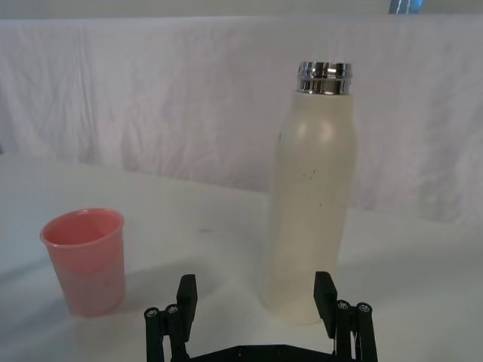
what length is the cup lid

99 millimetres

